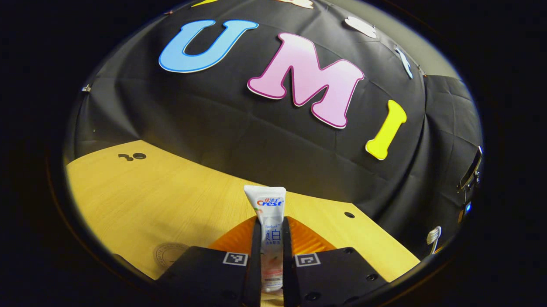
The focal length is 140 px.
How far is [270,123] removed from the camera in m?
0.418

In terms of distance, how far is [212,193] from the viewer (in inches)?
13.79

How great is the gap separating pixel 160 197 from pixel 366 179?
2.486ft

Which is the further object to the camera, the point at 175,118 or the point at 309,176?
the point at 309,176

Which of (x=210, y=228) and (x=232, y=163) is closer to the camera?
(x=210, y=228)

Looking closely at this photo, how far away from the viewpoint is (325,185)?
53.5 centimetres

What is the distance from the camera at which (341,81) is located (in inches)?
14.80

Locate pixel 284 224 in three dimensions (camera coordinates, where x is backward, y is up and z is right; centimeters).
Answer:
(-11.3, -7.4, 1.0)

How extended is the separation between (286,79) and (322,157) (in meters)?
0.324

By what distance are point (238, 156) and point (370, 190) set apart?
668mm

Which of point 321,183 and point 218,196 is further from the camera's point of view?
point 321,183

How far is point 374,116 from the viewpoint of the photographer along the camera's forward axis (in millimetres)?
430

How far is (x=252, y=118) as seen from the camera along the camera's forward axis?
16.05 inches

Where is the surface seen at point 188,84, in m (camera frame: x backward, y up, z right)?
(-0.331, 0.250, -0.269)

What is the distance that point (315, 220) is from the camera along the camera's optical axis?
38.7 centimetres

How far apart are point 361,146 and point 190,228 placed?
605 millimetres

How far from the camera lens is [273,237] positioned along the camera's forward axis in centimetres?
10.1

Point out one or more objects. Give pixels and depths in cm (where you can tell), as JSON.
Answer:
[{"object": "white toothpaste tube", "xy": [266, 210], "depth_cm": 12.1}, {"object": "round pale coaster", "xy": [167, 254]}]
